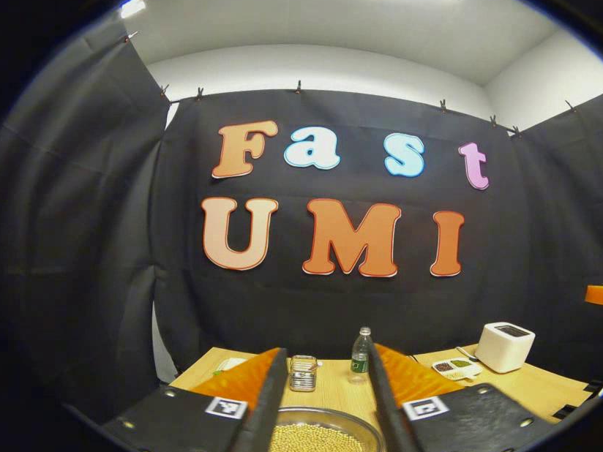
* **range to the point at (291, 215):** 91cm
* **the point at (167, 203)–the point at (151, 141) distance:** 39cm
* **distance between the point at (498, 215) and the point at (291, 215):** 99cm
